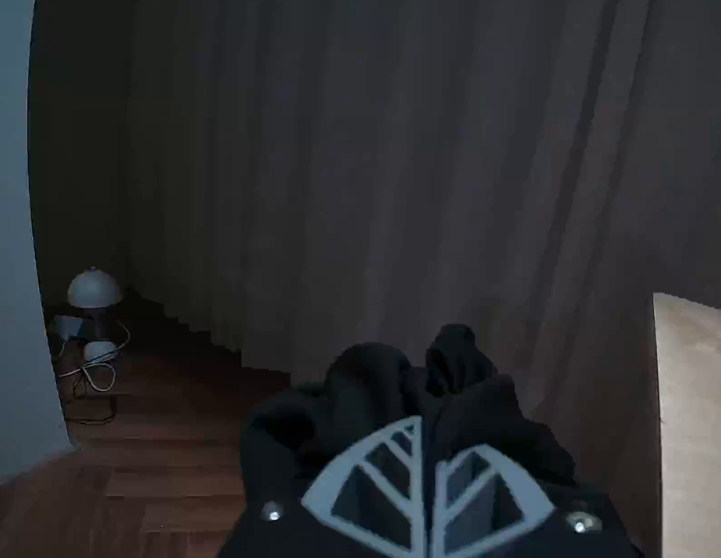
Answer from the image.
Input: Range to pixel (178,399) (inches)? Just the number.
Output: 55.1
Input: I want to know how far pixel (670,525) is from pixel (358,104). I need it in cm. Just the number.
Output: 118.5
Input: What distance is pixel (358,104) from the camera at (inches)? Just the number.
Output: 46.0
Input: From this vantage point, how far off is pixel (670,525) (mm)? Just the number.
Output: 120
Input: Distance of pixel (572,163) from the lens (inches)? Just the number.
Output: 34.7
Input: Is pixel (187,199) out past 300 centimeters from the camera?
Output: No
